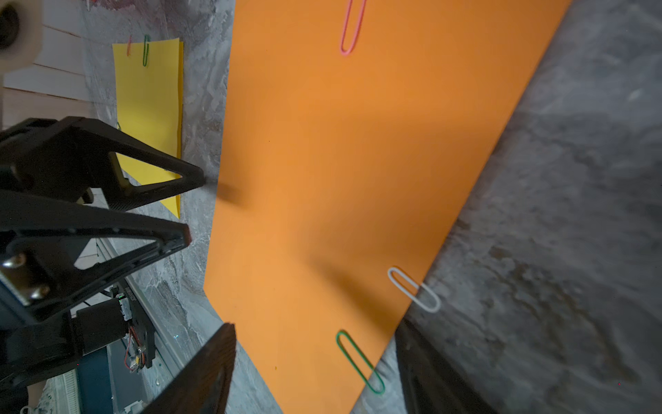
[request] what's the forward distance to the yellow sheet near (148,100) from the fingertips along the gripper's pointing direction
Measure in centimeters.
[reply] 20.2 centimeters
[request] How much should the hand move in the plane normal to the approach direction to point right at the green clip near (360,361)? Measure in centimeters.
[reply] 2.0 centimeters right / 2.6 centimeters down
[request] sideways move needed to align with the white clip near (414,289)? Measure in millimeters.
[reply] 38 millimeters right
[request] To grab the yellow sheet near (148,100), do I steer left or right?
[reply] Left
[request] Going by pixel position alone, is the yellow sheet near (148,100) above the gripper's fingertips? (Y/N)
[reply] Y
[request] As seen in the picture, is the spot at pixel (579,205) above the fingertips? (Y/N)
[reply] Y
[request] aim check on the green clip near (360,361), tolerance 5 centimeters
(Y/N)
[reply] Y
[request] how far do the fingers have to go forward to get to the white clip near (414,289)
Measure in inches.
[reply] 0.2 inches
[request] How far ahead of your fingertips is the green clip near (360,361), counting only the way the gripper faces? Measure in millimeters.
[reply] 6 millimeters
